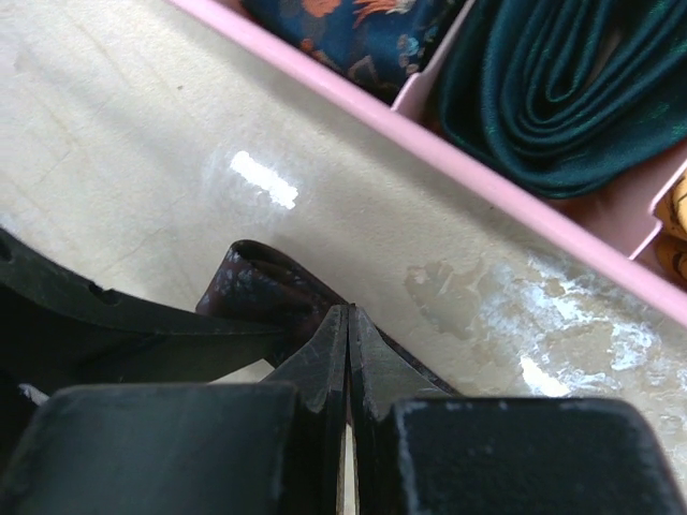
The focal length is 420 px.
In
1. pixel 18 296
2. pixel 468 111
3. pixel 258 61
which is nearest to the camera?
pixel 18 296

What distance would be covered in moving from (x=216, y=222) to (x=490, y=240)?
4.85 inches

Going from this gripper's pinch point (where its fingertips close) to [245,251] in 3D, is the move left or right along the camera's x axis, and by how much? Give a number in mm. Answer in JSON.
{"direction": "left", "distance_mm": 44}

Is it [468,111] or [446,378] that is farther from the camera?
[446,378]

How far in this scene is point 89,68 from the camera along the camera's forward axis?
0.199 metres

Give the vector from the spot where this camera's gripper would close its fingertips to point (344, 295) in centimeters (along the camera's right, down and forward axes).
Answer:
(-0.2, -0.4, 4.0)

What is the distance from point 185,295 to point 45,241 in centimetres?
8.9

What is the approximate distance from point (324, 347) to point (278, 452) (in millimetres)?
71

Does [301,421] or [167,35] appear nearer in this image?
[301,421]

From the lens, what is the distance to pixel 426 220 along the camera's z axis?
0.570 ft

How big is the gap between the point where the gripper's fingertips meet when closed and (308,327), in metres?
0.029

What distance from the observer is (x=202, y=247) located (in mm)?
203

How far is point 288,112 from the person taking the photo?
179 millimetres

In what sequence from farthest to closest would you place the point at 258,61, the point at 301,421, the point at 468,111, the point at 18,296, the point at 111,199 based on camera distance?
the point at 111,199 → the point at 258,61 → the point at 468,111 → the point at 18,296 → the point at 301,421

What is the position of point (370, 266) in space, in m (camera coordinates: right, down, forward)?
(0.008, 0.001, 0.184)

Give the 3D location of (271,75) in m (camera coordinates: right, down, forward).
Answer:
(-0.034, -0.080, 0.178)

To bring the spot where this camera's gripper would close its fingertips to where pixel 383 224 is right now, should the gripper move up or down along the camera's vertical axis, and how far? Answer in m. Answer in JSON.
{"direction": "up", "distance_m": 0.035}

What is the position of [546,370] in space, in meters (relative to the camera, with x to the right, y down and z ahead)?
(0.081, 0.044, 0.174)

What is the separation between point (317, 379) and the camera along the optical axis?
85 millimetres

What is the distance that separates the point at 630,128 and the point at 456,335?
0.107 m

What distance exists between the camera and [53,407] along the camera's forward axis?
1.29 inches

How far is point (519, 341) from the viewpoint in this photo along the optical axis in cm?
17.4

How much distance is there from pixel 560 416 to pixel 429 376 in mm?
159

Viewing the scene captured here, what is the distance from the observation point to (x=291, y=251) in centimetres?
19.2

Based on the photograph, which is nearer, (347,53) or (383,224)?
(347,53)

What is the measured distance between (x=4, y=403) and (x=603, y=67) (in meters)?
0.173

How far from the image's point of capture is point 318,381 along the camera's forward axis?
8.4 cm
